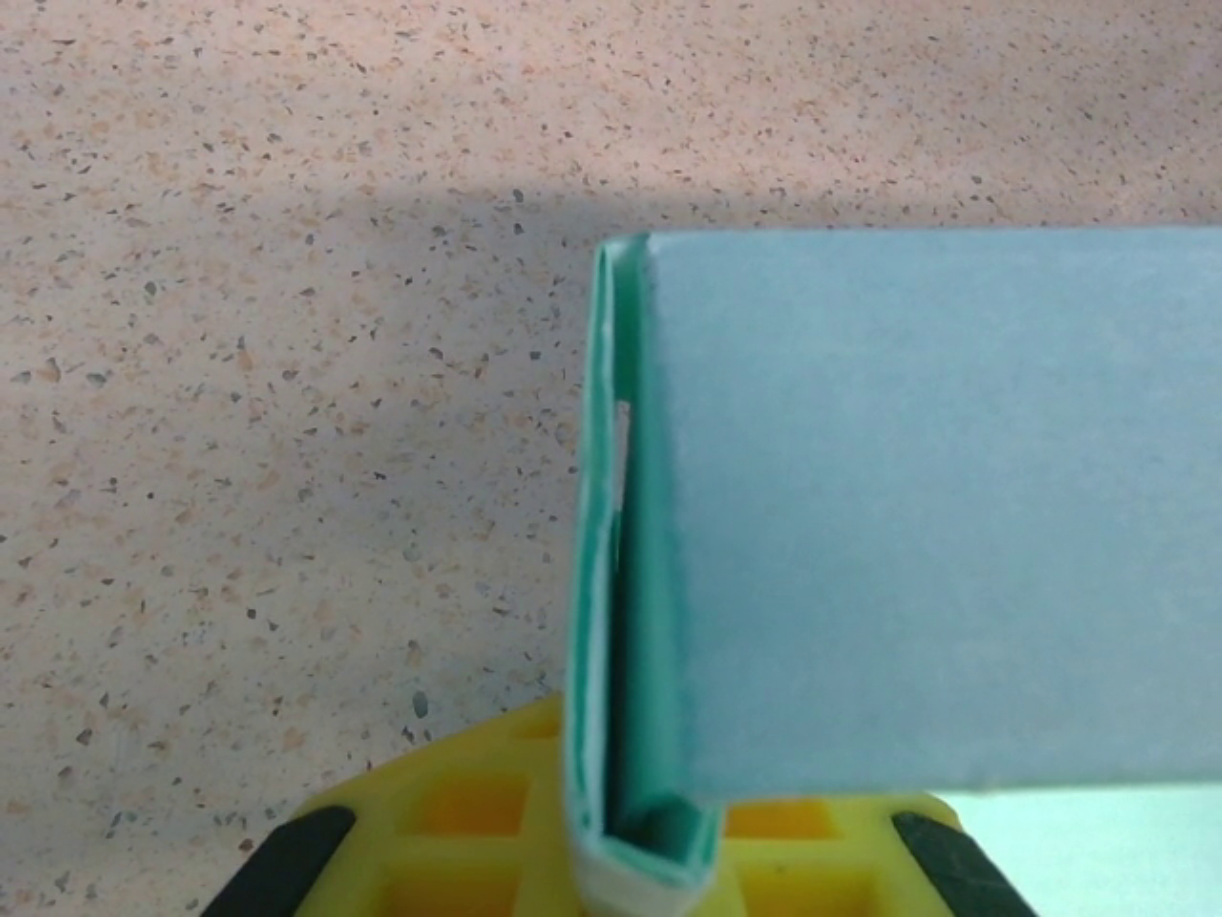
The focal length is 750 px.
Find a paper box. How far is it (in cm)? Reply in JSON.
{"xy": [917, 516], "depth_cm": 4.3}
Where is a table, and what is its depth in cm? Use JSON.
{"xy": [249, 287], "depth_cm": 18.7}
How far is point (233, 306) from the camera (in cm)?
18.4
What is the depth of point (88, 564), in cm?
15.6
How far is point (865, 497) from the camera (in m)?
0.044
